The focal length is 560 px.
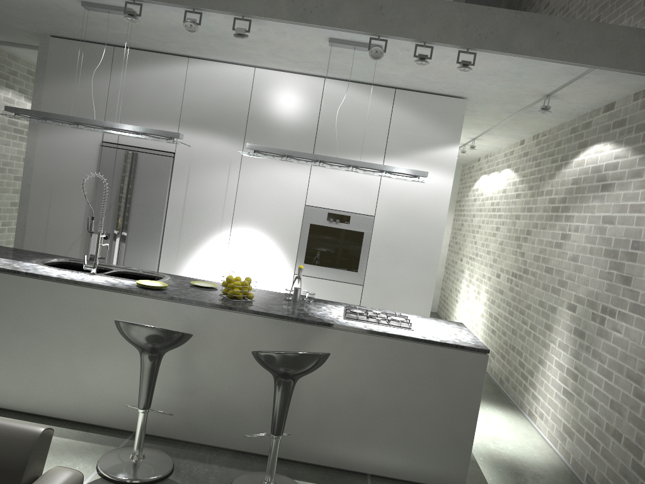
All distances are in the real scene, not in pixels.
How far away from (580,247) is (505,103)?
1.56 metres

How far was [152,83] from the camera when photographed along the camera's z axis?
18.3ft

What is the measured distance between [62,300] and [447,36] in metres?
3.23

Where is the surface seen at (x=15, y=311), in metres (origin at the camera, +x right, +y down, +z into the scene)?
(-2.09, 0.47, 3.80)

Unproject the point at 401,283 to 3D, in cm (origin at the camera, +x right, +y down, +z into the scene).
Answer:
(79, 42, 555)

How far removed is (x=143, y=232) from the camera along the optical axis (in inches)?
221

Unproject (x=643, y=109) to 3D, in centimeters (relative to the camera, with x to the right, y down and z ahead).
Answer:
(241, -99, 419)

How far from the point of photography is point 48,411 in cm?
382

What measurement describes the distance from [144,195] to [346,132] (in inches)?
83.0

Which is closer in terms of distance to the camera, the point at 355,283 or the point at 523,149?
the point at 355,283

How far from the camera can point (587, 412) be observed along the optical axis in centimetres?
429

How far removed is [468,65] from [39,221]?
4.42m

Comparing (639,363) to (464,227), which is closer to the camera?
(639,363)

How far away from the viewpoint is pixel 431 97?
5.45m

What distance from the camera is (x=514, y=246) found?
22.4 ft

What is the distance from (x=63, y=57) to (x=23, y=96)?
1064 mm

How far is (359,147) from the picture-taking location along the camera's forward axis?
5504 millimetres

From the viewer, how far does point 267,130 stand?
5541 millimetres

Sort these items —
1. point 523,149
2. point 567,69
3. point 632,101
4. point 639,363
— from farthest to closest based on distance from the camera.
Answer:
point 523,149, point 632,101, point 567,69, point 639,363

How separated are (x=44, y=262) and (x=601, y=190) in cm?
453

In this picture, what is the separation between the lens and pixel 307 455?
3.75 meters

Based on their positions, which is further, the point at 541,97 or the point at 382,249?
the point at 382,249

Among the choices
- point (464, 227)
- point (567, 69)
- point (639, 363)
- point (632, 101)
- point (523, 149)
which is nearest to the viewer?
point (639, 363)
